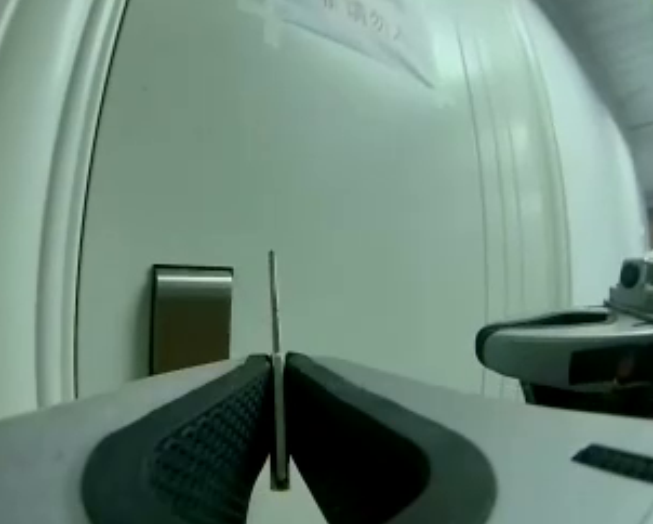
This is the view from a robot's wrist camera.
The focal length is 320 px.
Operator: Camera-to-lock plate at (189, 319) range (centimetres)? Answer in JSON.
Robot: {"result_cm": 26}
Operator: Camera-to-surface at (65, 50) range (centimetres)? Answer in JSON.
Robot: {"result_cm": 17}
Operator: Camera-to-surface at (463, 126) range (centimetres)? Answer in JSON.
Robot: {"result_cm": 52}
